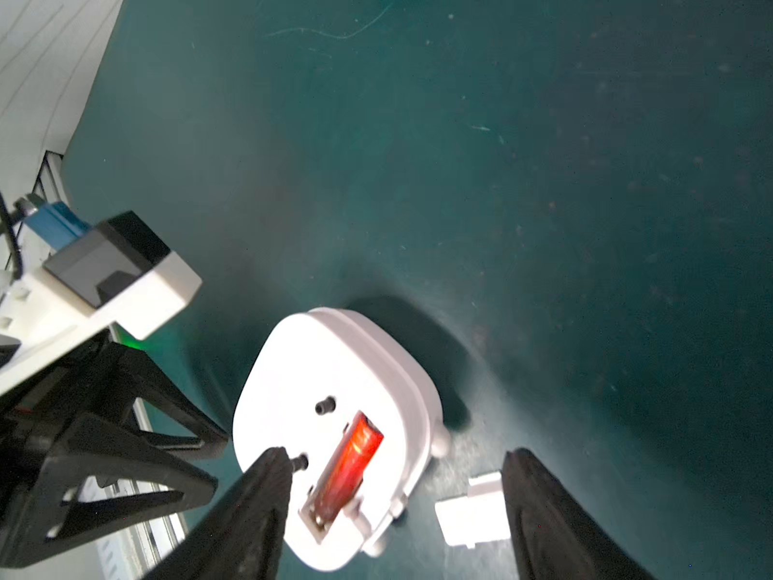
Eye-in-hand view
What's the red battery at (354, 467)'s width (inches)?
approximately 0.6 in
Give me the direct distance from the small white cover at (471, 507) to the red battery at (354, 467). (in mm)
approximately 60 mm
